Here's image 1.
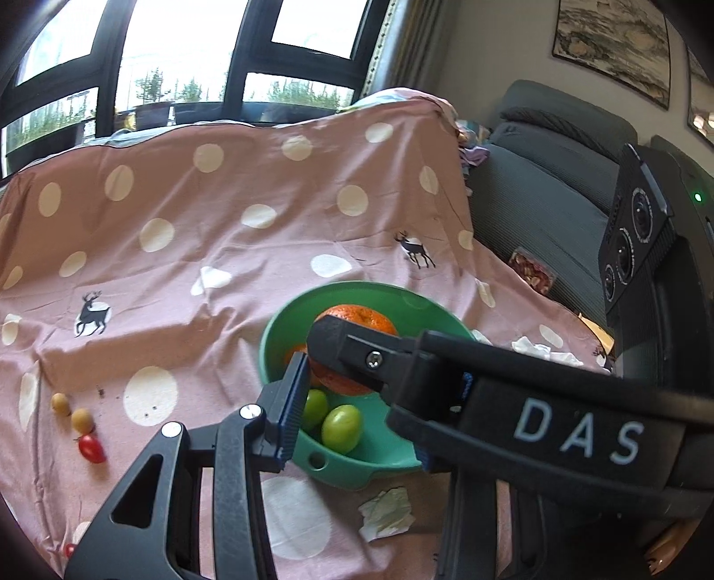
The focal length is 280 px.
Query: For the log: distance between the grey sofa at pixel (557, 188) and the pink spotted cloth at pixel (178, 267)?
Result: 0.921 m
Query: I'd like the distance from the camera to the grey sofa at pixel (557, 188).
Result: 0.592 m
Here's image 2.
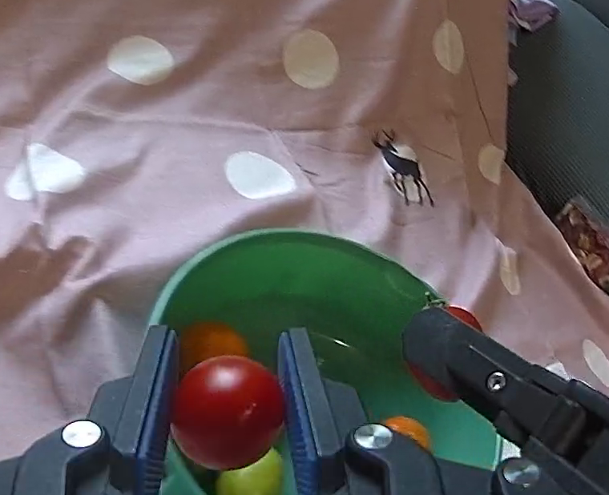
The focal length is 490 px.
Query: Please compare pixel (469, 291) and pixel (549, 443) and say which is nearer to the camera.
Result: pixel (549, 443)
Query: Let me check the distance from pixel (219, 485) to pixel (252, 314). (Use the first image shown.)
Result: 0.265 m
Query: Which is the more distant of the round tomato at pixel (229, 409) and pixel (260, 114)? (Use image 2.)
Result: pixel (260, 114)
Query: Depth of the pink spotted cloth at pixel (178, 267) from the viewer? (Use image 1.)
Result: 0.352 m
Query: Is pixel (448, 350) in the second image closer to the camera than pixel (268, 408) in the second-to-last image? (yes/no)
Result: no
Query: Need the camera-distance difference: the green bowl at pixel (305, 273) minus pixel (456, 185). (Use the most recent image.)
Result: -0.261 m
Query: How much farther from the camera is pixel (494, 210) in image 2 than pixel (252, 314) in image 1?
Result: 0.315 m
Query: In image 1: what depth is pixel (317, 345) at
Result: 0.098 m
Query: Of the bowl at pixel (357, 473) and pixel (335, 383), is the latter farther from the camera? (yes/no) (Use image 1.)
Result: no
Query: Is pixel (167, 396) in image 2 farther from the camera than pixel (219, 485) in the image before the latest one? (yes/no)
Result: yes
